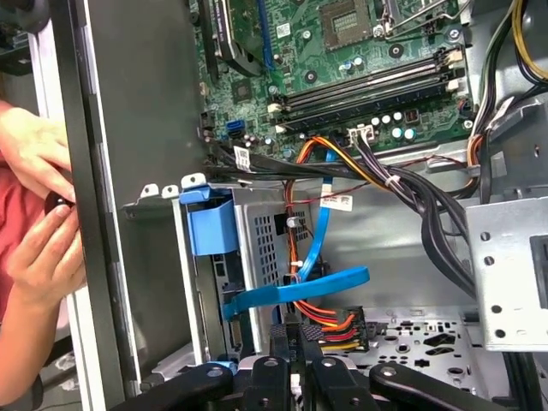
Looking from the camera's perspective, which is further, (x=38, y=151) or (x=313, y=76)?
(x=38, y=151)

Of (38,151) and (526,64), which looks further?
(38,151)

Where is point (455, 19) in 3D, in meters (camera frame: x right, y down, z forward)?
(0.144, -0.149, 0.263)

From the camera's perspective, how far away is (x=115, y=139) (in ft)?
0.766

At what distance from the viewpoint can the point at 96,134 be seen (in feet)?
0.707

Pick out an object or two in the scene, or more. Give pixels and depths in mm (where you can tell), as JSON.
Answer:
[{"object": "blue flat cable", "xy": [300, 287]}, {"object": "black connector", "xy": [360, 329], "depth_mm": 202}]

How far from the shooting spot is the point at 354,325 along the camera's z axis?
0.205 metres

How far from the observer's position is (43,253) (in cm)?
39.8

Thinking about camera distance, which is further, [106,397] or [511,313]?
[106,397]

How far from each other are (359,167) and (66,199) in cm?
35.0

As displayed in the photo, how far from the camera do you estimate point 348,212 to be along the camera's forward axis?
1.058 ft

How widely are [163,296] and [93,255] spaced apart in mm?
71

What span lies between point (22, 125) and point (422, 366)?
20.60 inches

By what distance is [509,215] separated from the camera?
0.135 m

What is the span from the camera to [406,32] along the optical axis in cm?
27.9

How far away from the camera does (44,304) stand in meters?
0.471

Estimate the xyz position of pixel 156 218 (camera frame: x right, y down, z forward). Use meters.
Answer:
(-0.094, 0.008, 0.275)

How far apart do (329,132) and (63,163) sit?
32.1 cm
